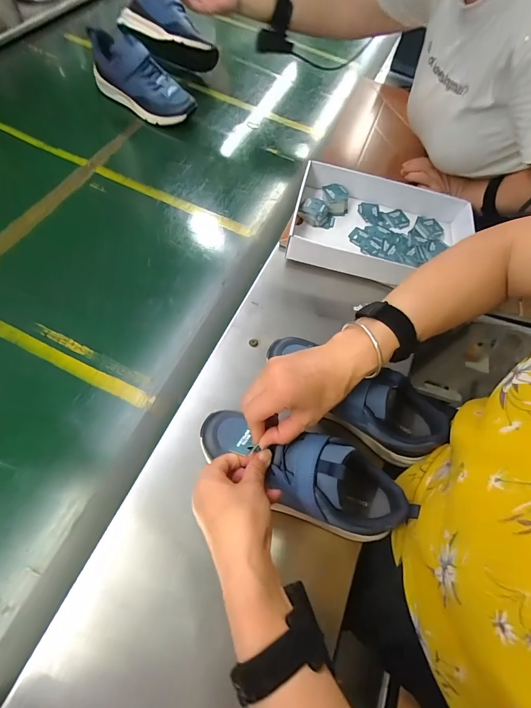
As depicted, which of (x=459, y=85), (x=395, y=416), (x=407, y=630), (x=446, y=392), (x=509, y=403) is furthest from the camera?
(x=446, y=392)

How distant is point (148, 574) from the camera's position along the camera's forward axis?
0.349 meters

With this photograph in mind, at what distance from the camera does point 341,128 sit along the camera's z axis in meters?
0.813

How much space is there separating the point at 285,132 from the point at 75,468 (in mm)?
788

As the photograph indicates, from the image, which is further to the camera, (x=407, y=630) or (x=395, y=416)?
(x=395, y=416)

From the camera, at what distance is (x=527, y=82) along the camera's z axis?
0.438 meters

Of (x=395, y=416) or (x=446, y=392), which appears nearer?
(x=395, y=416)

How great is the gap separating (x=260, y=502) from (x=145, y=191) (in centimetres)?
58.9

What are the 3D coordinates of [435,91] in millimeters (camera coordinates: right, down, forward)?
(283, -436, 565)

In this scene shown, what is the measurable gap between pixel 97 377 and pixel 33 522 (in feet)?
0.590

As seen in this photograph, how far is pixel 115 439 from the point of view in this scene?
429 mm

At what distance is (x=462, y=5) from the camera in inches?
19.90

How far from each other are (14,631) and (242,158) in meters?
0.800

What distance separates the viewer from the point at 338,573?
0.387 m

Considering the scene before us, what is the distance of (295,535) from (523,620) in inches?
10.66

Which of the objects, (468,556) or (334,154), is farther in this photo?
(334,154)

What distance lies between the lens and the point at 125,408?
1.473 ft

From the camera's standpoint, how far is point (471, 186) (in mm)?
627

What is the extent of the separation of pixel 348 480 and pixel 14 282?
0.796m

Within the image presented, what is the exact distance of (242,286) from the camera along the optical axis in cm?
56.4

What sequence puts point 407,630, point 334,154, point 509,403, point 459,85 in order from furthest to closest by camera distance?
point 334,154 → point 459,85 → point 407,630 → point 509,403

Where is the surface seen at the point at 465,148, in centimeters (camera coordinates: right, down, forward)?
(33.1, -34.0, 56.4)

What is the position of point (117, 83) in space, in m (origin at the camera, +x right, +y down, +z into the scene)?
(-0.305, -0.556, 0.700)
